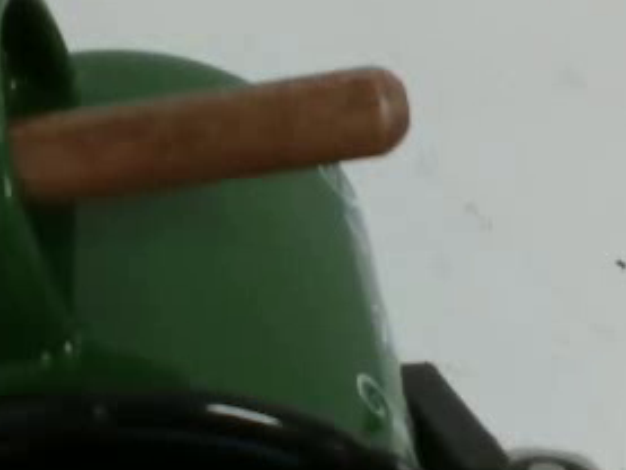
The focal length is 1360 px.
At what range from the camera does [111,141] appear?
0.137m

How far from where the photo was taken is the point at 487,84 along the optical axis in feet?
1.433

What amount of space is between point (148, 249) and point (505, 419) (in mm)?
215

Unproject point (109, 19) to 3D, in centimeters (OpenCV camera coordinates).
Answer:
(-5.7, -6.1, 38.4)

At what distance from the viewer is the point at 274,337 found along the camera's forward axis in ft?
0.491

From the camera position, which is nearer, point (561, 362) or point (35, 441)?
point (35, 441)

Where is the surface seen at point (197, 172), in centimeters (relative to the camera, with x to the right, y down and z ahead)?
(-1.1, -0.6, 13.4)

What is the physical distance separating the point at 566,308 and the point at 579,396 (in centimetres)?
2.9

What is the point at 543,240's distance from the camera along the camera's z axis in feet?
1.316

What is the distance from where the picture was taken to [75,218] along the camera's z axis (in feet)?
0.495

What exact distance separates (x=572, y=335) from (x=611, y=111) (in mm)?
101

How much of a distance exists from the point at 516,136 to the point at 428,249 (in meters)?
0.065

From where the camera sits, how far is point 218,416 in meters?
0.129

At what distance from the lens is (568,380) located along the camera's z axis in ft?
1.212

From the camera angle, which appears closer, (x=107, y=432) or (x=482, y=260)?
(x=107, y=432)

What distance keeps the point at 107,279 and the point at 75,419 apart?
0.89 inches

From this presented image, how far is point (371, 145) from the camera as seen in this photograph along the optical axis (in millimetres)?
132

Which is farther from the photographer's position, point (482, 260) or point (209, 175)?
point (482, 260)

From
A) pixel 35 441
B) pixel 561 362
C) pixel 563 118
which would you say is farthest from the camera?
pixel 563 118

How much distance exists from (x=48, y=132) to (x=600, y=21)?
0.372m

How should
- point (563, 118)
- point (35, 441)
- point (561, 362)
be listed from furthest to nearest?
point (563, 118), point (561, 362), point (35, 441)

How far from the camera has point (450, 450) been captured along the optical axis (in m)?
0.165

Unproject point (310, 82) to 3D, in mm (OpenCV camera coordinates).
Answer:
(0, -15, 133)
